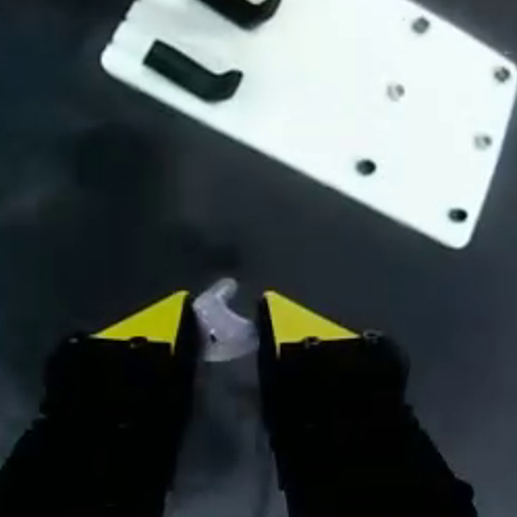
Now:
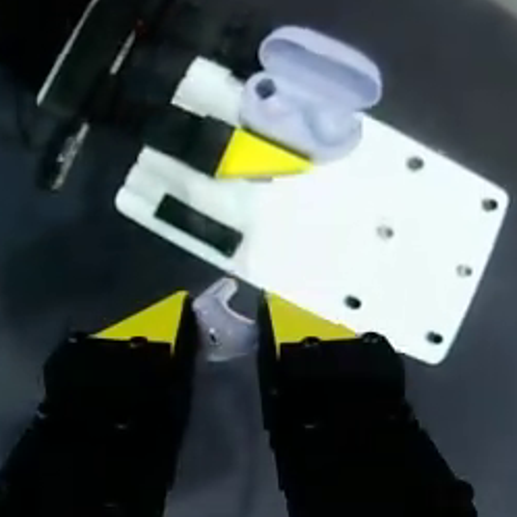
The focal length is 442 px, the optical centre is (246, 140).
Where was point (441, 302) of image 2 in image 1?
[460, 176]
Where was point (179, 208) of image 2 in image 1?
[169, 54]
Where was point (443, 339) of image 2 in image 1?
[467, 216]
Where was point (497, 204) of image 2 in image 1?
[509, 75]
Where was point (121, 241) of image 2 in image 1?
[107, 109]
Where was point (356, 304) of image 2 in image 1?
[369, 168]
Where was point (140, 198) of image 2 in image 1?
[128, 54]
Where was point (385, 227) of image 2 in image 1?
[395, 85]
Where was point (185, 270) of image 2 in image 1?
[176, 134]
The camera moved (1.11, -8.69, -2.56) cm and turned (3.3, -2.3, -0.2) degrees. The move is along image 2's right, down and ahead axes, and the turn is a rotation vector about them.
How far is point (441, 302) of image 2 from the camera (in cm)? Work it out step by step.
In image 1: (460, 176)
Lens distortion: too large to triangulate
Estimated depth ≈ 30.9 cm
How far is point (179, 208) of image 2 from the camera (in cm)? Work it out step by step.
In image 1: (169, 54)
Lens distortion: small
With the camera's turn undone = (169, 54) rotated by (-3.3, 2.3, 0.2) degrees = (188, 80)
Shift in y = 80 − 208 = -128 px
Pixels from centre = 80 − 140 = -60 px
Depth = (focal length × move down − pixels from centre × move ahead) ÷ shift = (442 × (-8.69) − (-60) × (-2.56)) ÷ (-128) = (-3840.98 − 153.6) ÷ (-128) = -3994.58 ÷ (-128) = 31.2 cm
